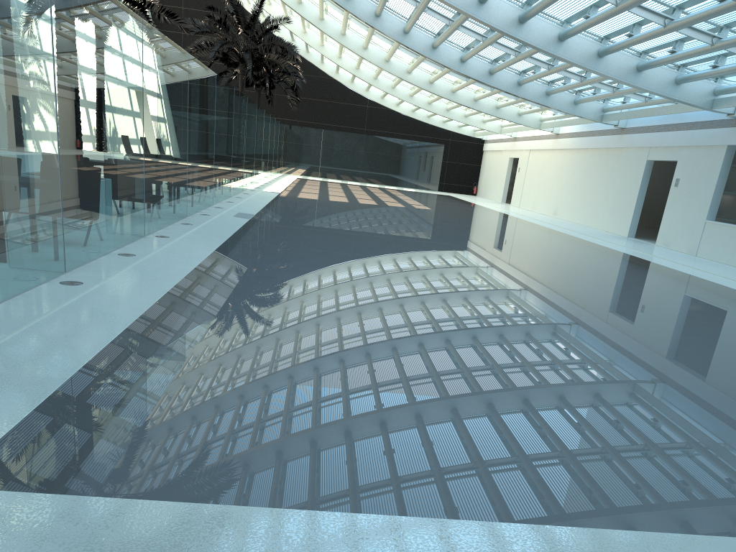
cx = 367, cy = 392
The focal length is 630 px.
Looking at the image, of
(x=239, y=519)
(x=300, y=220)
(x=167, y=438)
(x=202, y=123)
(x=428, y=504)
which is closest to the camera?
(x=239, y=519)

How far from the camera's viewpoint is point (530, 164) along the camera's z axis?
29140 mm

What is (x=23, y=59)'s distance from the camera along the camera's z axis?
15.8 feet

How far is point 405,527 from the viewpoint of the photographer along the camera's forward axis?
255 centimetres

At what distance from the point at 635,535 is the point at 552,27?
14.0m

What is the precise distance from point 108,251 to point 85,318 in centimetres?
276

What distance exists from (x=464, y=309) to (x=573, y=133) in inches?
824

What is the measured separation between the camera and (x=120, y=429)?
311 centimetres

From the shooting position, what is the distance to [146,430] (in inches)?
123

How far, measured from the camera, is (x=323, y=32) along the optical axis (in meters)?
26.3

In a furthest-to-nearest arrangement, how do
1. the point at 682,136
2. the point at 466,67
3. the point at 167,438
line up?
1. the point at 466,67
2. the point at 682,136
3. the point at 167,438

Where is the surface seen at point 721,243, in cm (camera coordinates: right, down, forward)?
(838, -354, 1486)

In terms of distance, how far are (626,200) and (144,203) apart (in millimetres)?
16108

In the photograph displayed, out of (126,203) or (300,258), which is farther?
(300,258)

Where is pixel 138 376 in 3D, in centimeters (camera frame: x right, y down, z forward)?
(-140, -10, 381)

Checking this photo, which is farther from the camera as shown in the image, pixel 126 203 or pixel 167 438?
pixel 126 203

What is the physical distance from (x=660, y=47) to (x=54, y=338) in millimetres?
14033

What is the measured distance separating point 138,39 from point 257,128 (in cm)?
1495

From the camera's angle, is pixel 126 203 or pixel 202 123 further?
pixel 202 123

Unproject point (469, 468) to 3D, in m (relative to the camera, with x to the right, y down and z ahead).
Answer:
(0.51, 0.38, 3.14)

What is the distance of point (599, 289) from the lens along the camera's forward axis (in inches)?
361

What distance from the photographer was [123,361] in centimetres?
403

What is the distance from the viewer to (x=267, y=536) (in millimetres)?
2375
